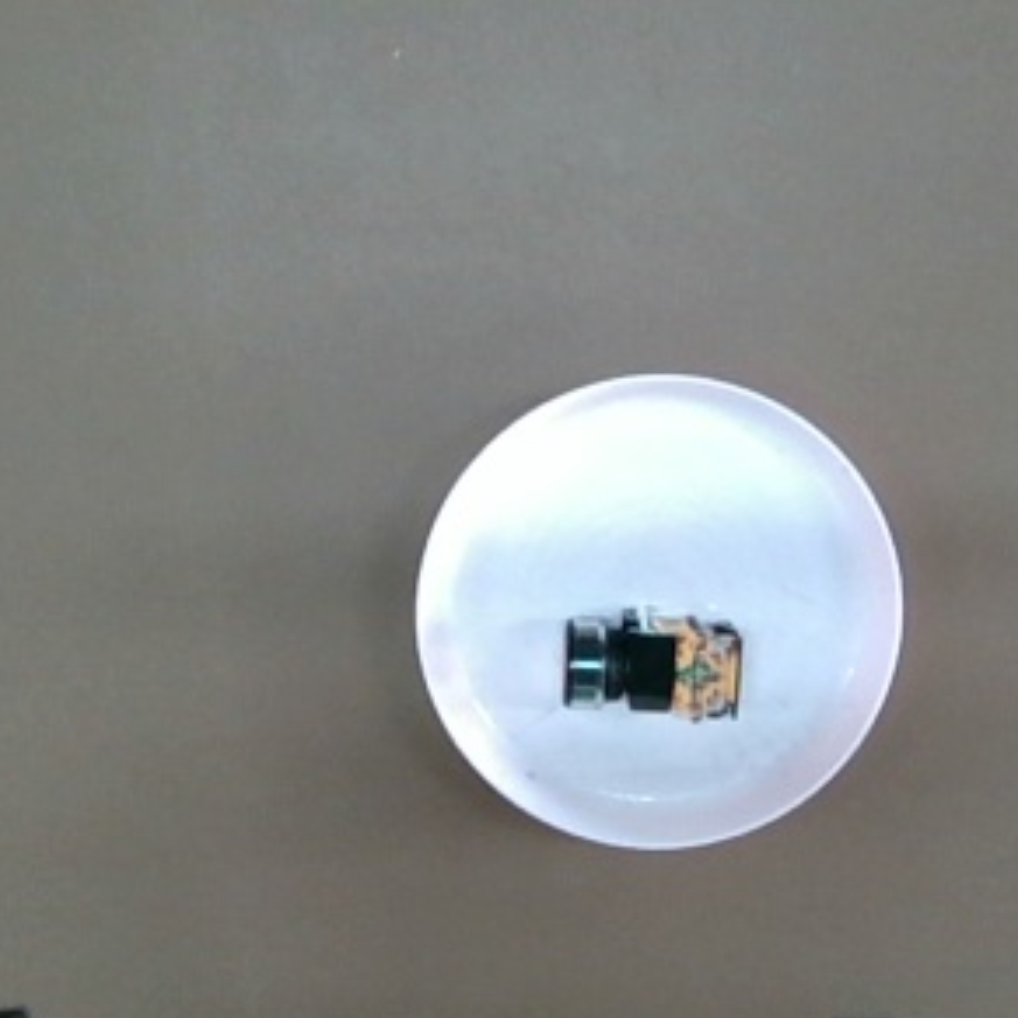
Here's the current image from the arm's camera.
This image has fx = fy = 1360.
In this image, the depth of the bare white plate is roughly 52.1 cm.
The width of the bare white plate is 18.6 cm.
